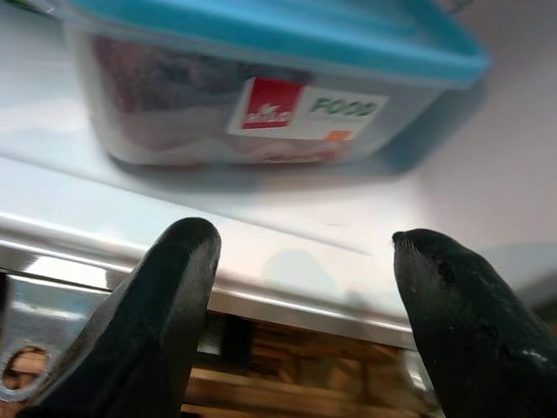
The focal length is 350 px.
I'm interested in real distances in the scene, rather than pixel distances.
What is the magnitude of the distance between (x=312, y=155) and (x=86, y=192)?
0.332 feet

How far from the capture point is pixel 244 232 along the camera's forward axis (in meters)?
0.148

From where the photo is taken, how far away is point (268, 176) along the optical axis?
0.173 meters

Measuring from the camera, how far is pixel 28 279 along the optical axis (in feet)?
0.424

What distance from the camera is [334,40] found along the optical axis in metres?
0.108

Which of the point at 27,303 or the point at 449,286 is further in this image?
the point at 27,303

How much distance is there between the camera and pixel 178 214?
5.53 inches

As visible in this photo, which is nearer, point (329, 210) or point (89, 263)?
point (89, 263)

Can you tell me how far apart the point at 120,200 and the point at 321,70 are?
0.288ft

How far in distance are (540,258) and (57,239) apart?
0.640ft

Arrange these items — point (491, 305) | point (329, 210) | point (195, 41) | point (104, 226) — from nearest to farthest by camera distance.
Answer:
point (491, 305) < point (195, 41) < point (104, 226) < point (329, 210)

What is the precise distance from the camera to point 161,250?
7.6cm

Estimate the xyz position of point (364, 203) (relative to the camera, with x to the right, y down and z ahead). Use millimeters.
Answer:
(45, -1, 188)

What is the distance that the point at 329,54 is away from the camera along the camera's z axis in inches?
4.42

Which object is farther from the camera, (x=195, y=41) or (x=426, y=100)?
(x=426, y=100)

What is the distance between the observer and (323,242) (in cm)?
16.3

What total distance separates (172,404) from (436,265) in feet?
0.200

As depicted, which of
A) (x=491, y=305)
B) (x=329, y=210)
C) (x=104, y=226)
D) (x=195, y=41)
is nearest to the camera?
(x=491, y=305)

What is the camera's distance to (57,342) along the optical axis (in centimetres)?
12.4

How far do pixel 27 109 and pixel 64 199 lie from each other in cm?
4.6

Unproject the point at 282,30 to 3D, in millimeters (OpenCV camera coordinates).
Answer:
(1, -51, 102)

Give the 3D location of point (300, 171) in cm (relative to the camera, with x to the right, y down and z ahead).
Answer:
(1.1, -1.7, 18.2)

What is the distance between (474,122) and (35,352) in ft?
0.768
